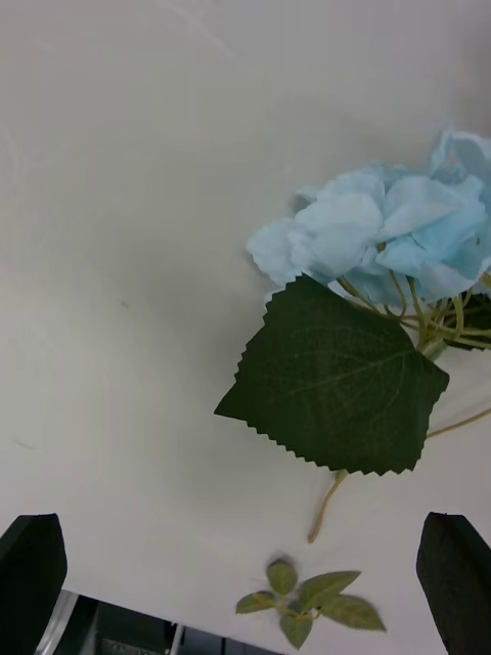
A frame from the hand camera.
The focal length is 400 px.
[request] What's the 3D distance the blue flowers near column 384, row 242 to the surface at column 254, row 329 (cm)?
[reply] 10.9 cm
[request] From the camera, how far is the blue flowers near column 384, row 242 (cm)?
[reply] 15.5 cm
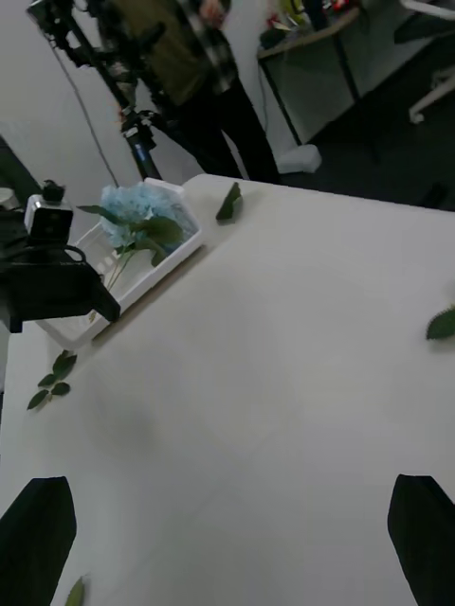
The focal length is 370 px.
[request] What's the 3D distance the surface at column 263, row 371 to the blue flower near column 134, row 205 (cm)?
[reply] 50.1 cm
[request] From the camera, how far is the surface at column 136, row 373 (cm)?
[reply] 57.7 cm
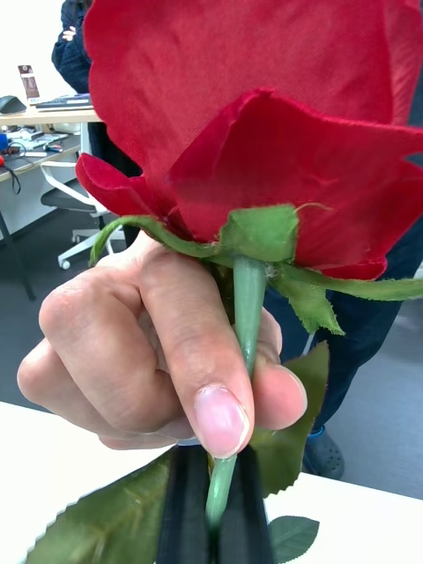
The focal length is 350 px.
[request] What's the 3D distance the surface at column 66, row 279 to the surface at column 54, row 162 (cm)?
[reply] 70.4 cm
[request] From the camera, how far is the surface at column 304, row 484 (cm)?
[reply] 42.1 cm
